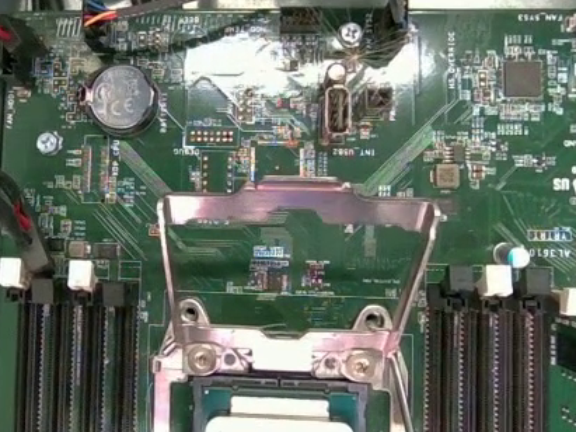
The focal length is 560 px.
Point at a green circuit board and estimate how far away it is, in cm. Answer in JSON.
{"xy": [470, 105], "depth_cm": 16.9}
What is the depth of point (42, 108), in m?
0.18
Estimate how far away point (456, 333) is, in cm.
16.2
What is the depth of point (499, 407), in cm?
15.9
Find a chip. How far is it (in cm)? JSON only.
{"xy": [523, 75], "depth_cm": 16.8}
